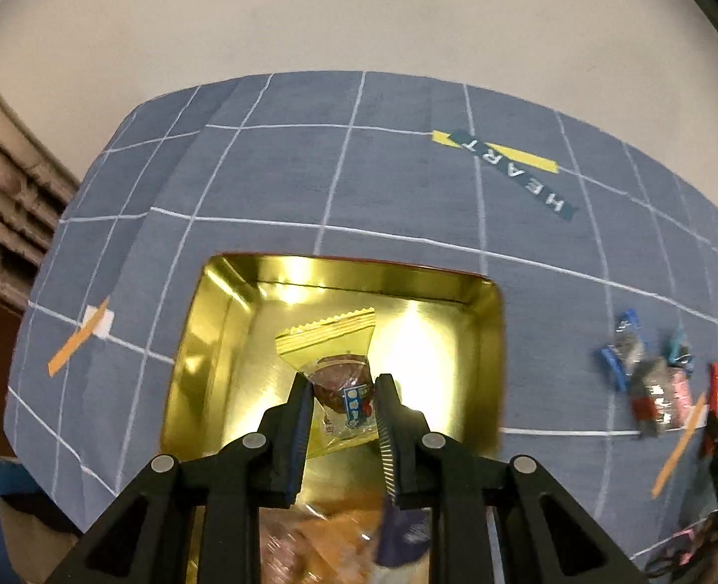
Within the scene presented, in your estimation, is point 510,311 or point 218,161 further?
point 218,161

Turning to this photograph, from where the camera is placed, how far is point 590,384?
0.176 meters

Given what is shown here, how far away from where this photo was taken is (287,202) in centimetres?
24.5

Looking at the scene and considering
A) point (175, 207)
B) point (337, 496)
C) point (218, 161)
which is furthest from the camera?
point (218, 161)

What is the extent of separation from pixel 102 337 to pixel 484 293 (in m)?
0.292

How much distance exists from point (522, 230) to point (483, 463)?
0.693 feet

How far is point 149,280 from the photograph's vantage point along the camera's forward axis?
22.0 centimetres

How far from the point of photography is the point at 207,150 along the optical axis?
10.87 inches

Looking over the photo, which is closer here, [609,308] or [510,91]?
[609,308]

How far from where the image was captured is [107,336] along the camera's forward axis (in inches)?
7.62

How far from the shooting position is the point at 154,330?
0.207 meters

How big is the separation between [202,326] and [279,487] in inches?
5.35

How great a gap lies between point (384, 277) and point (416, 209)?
85 mm

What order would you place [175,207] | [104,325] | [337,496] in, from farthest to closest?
[175,207], [104,325], [337,496]

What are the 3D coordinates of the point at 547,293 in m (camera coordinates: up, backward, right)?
(0.000, -0.205, 0.145)

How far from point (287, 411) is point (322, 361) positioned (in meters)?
0.030

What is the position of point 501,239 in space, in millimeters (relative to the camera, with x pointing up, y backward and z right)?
(42, -223, 113)

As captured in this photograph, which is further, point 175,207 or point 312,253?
point 175,207

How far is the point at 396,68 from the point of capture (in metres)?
0.308

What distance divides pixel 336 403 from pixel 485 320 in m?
0.108

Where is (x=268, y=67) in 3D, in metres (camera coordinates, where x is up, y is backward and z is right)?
(0.308, -0.323, -0.119)

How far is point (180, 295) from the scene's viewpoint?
217 mm

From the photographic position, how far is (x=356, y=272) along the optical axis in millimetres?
178
